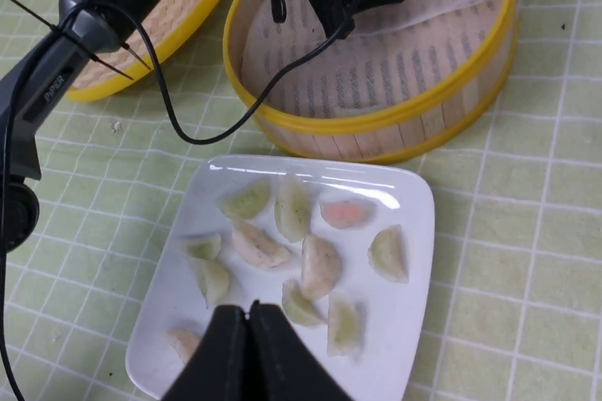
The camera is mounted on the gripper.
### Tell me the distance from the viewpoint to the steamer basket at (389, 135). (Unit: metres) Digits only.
0.474

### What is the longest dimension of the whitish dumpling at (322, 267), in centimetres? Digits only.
4.9

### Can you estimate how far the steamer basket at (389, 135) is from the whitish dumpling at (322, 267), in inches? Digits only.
4.8

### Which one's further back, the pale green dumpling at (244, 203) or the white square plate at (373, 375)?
pale green dumpling

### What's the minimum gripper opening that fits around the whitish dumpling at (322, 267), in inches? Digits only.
1.3

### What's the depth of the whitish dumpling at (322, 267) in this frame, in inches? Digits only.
18.7

